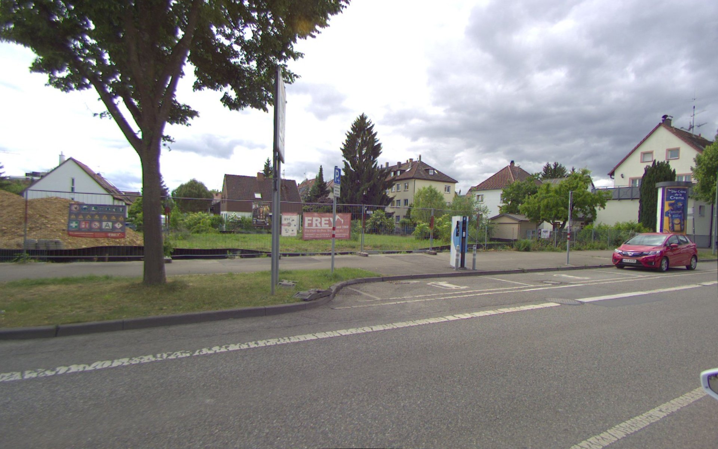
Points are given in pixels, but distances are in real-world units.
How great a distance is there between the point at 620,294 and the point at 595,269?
5694 millimetres

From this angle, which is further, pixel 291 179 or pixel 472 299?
pixel 291 179

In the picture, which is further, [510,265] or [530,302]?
[510,265]

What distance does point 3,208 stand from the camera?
18717 millimetres

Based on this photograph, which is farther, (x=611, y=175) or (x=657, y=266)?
(x=611, y=175)

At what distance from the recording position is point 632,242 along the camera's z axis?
48.7 ft

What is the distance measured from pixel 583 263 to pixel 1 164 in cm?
7876

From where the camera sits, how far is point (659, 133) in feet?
116

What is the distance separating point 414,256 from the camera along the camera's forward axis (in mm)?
14510

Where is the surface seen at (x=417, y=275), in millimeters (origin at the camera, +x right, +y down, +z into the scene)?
(1624, 1347, 10806)

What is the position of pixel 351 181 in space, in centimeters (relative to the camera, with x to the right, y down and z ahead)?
(-177, -775, 6510)

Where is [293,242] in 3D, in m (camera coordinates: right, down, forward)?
(-4.61, 0.97, 24.83)

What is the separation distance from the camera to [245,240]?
88.5 ft

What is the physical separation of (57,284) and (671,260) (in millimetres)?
20142

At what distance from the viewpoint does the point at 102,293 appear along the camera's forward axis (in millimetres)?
6233

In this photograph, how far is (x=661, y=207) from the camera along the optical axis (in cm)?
2164

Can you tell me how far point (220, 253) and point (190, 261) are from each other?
1.96 meters

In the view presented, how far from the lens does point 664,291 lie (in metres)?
9.06

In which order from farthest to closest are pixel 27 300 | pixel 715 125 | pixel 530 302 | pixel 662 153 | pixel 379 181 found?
pixel 379 181 > pixel 662 153 > pixel 715 125 > pixel 530 302 > pixel 27 300

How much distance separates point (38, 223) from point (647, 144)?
47929 mm

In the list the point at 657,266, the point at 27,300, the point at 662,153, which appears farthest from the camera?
the point at 662,153

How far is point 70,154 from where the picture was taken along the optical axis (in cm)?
5237

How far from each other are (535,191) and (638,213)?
313 inches
